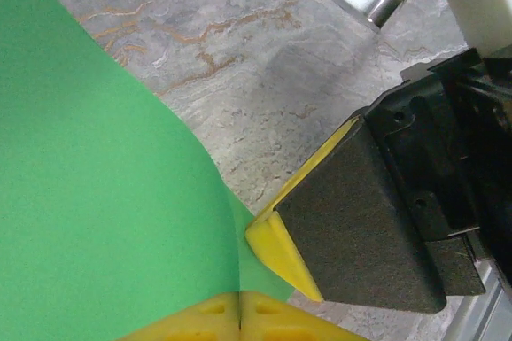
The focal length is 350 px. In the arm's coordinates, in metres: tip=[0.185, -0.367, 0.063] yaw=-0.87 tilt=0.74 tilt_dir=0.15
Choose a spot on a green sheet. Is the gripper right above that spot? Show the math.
Green sheet: at (93, 220)
Going straight down, the gripper lands at: (188, 290)
Error right in the image ≈ -0.036 m
Error up in the image ≈ 0.026 m
Image right, in the arm's axes = (cos(yaw), sin(yaw)) = (cos(-0.87), sin(-0.87)) = (0.645, -0.764)
Image up, in the arm's axes = (-sin(yaw), cos(yaw)) = (0.764, 0.645)
Move = error right × image right + error up × image up = -0.036 × (0.645, -0.764) + 0.026 × (0.764, 0.645) = (-0.003, 0.044) m
Goal = tip + move = (0.185, -0.367) + (-0.003, 0.044) = (0.182, -0.323) m
Distance to move = √((-0.003)² + 0.044²) = 0.044 m
Lined up (within 0.02 m)? 0.044 ≥ 0.02, so no
